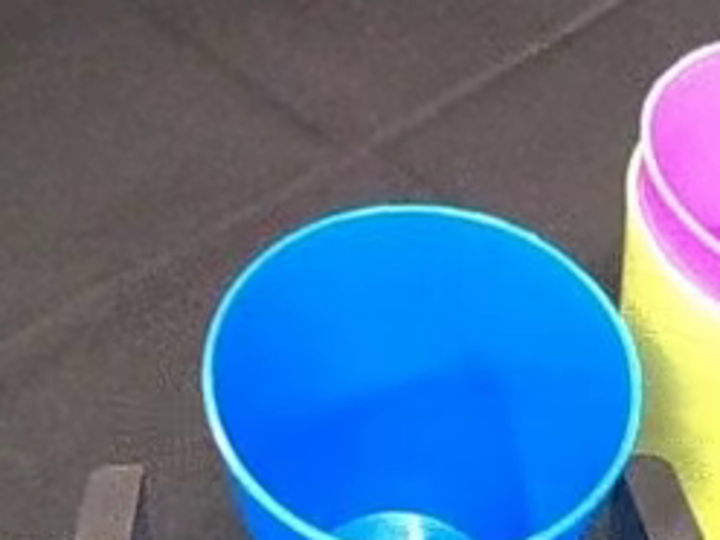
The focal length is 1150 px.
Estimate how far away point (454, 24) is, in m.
0.363
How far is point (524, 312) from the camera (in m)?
0.190
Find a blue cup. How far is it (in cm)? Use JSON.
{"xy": [422, 375], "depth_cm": 21.0}
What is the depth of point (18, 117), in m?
0.333
